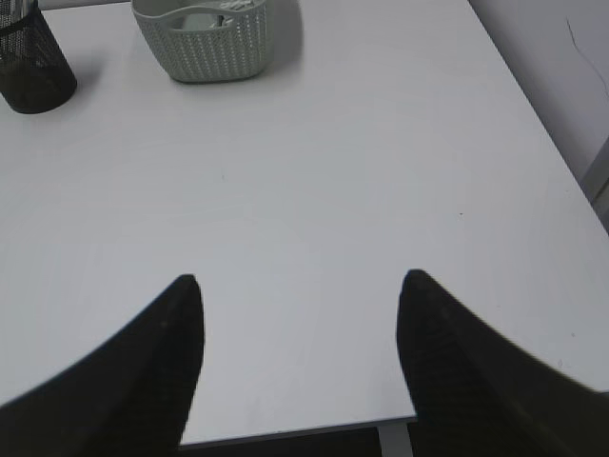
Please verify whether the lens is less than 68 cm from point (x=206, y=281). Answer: yes
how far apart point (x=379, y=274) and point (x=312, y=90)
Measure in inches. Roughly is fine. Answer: 9 in
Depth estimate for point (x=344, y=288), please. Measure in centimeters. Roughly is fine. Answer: 37 cm
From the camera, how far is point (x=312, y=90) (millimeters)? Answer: 520 mm
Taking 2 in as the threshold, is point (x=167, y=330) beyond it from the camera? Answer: yes
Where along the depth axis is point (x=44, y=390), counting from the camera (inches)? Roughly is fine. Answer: 3 in
